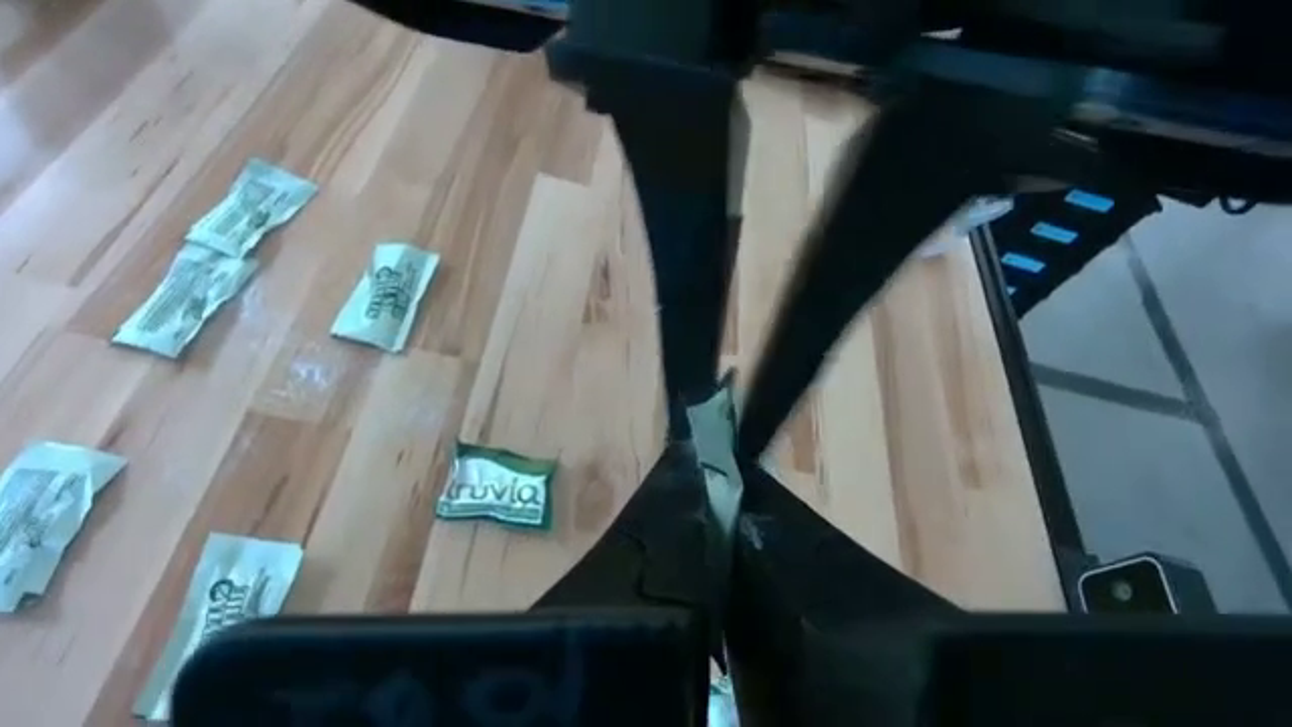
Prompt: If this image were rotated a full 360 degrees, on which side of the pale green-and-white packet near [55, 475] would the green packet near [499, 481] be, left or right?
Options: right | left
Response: right

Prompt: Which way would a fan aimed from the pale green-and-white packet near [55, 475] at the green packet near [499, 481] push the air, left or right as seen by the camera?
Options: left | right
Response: right

